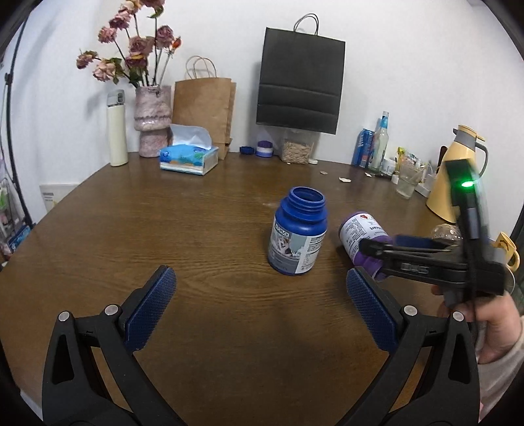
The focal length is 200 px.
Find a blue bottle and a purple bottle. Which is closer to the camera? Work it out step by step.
Blue bottle: pixel (298, 236), depth ≈ 20.6 cm
Purple bottle: pixel (360, 229), depth ≈ 24.6 cm
Compare the depths: 20.6 < 24.6
Closer to the camera: blue bottle
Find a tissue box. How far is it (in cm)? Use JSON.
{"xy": [188, 159], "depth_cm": 45.5}
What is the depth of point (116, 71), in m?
0.373
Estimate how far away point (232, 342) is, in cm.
15.4
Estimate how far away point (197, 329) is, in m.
0.161
